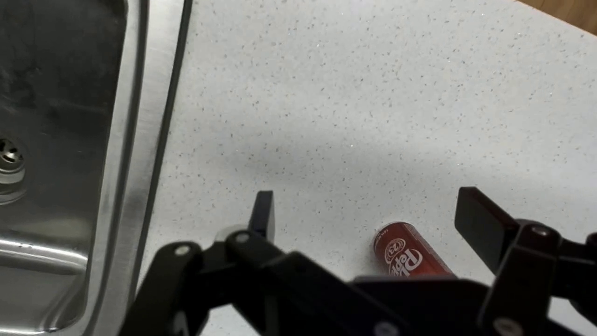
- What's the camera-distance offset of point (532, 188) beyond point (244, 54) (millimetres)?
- Approx. 103 mm.
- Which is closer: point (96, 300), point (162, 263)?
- Point (162, 263).
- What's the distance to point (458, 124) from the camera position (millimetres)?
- Approx. 369 mm.
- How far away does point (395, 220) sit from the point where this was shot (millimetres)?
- Approx. 402 mm.
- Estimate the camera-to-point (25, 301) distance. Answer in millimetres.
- Approx. 426 mm.
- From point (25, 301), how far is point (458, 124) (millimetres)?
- Approx. 561 mm.
